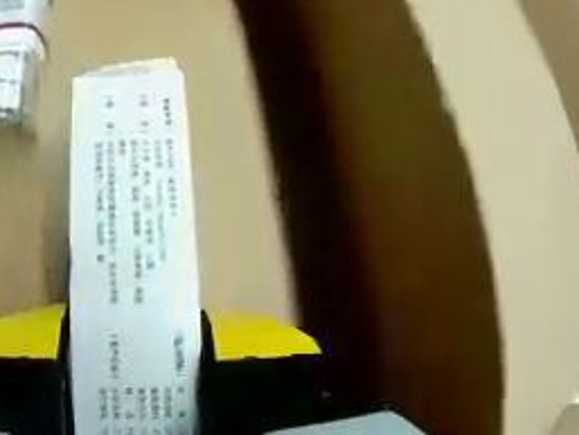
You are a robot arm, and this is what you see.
camera range to the long white packet at (138, 246) (centimeters):
9.9
range delta point (372, 122) minus point (480, 386) (centimeters):
3.9
the white bottle at (10, 21) z-depth (centimeters):
15.9
range to point (5, 210) (centimeters):
16.7
